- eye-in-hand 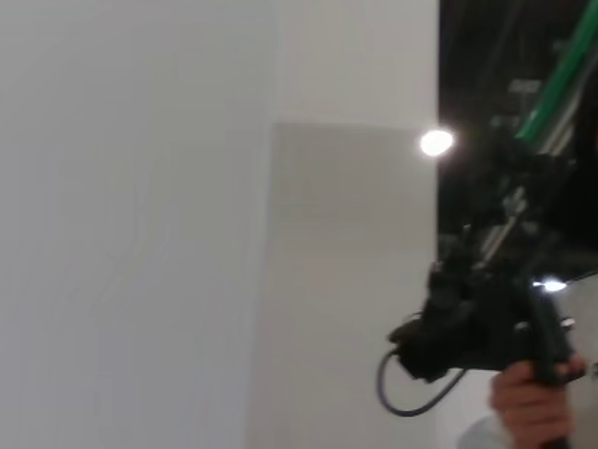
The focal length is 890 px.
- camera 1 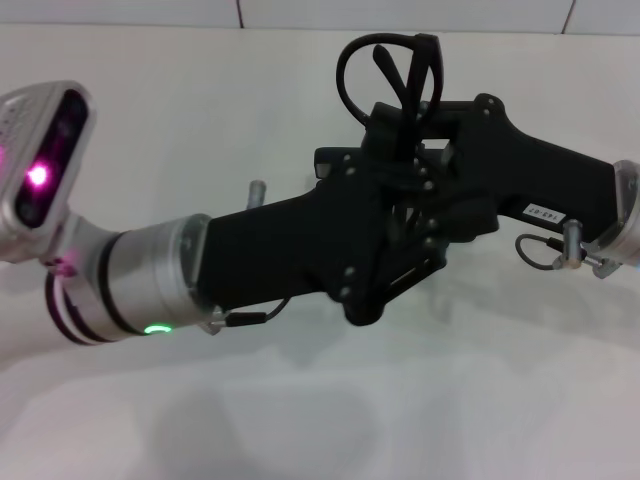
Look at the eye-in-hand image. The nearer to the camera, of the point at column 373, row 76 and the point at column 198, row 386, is the point at column 198, row 386.
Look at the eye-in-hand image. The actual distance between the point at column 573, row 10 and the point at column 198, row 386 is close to 3.34 meters.
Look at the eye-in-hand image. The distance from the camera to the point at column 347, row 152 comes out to 1.97 meters.
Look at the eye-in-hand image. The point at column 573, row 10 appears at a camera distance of 3.72 meters.
